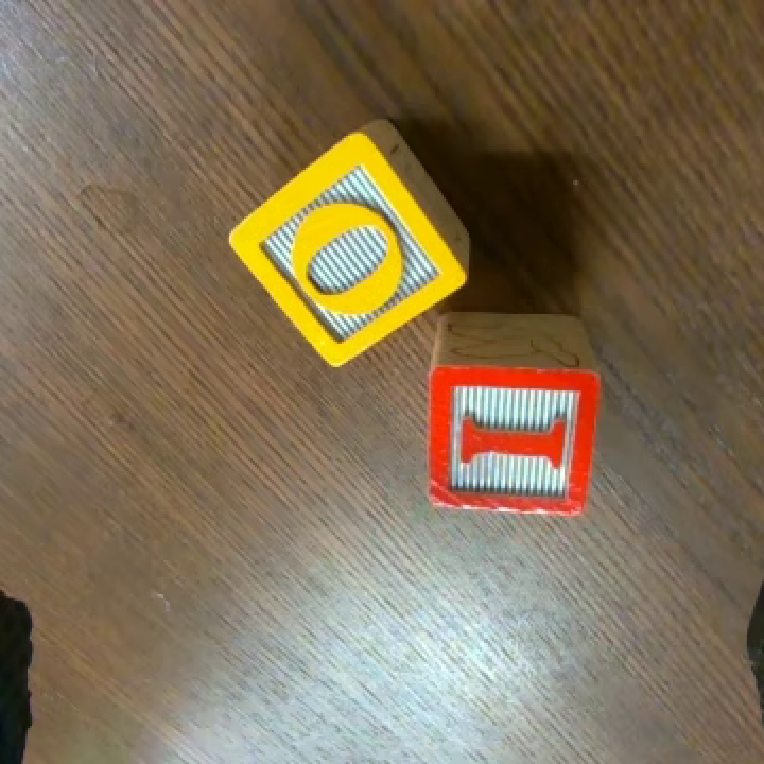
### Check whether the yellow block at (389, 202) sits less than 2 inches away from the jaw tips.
No

